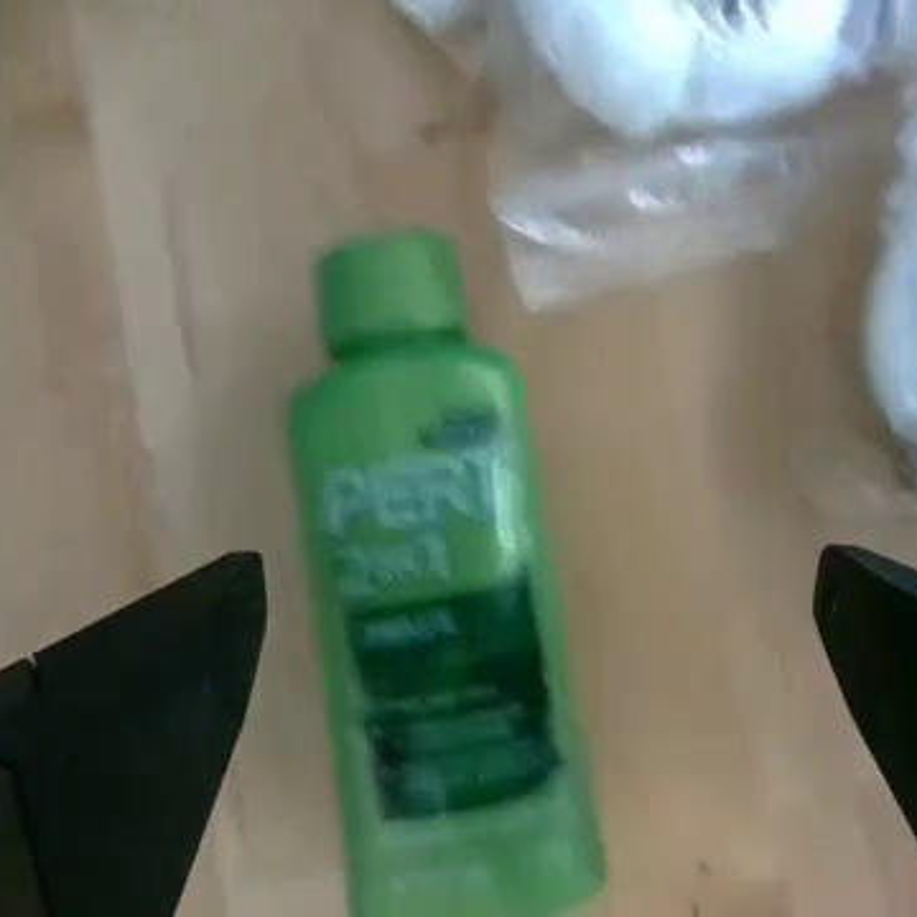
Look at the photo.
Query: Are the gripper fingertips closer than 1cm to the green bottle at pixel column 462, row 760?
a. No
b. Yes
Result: a
